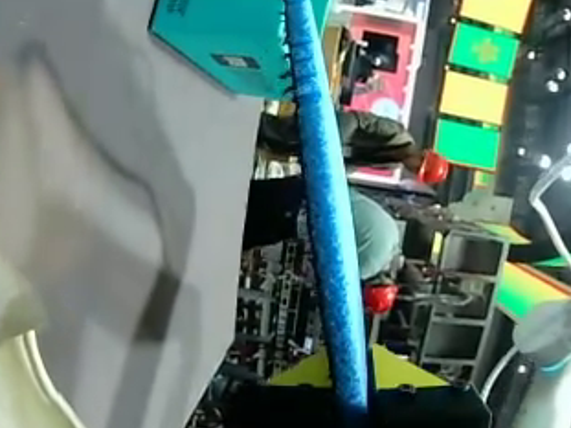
Between point (182, 382) and point (491, 160), how much farther out is the latter? Reply in plain English.
Answer: Estimated 5.69 meters.
Point (441, 241) or point (432, 122), farther from camera? Reply in plain English.
Answer: It would be point (432, 122).
Assess if point (524, 291) is at a larger distance from the camera than point (491, 129).
Answer: No
i need the depth for point (502, 225)
Reply in plain English.
Answer: Somewhere near 6.24 meters.
Estimate how far point (502, 225) lies from point (441, 241) in the physical scene. Reply in plain English.
Answer: It's about 4.86 meters.
What distance is there between point (491, 160) and point (182, 382)? Reply in plain English.
Answer: About 7.01 meters, straight-line.
